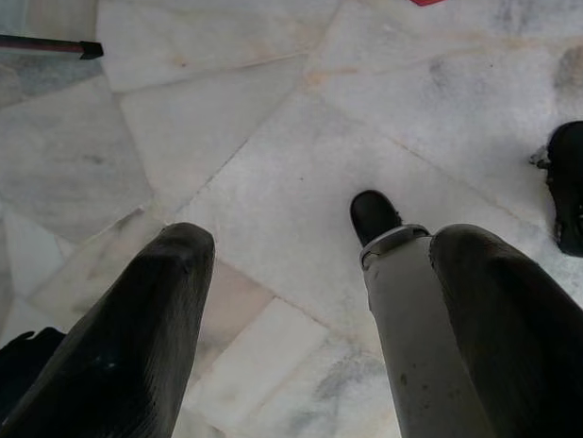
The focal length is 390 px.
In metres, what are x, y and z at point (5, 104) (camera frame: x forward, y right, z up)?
(0.708, -0.525, 0.211)

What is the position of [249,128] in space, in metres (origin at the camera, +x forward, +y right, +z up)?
(0.630, -0.068, 0.148)

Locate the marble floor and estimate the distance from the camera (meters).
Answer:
(275, 134), 0.625 meters

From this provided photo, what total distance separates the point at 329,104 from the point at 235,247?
11.33 inches

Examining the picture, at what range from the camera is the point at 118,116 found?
665 mm

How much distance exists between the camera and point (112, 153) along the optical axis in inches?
26.74

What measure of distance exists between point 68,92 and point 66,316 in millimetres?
432

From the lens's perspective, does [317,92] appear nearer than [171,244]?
No

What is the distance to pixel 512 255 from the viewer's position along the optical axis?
76 millimetres

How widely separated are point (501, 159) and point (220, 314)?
0.537m

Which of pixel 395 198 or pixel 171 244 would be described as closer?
pixel 171 244

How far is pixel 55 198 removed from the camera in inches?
28.34

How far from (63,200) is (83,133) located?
134 millimetres

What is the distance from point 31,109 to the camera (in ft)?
2.289

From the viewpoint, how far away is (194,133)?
0.646 m

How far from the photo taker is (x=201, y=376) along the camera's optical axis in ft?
2.369

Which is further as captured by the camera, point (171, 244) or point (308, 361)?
point (308, 361)

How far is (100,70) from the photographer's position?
2.161ft
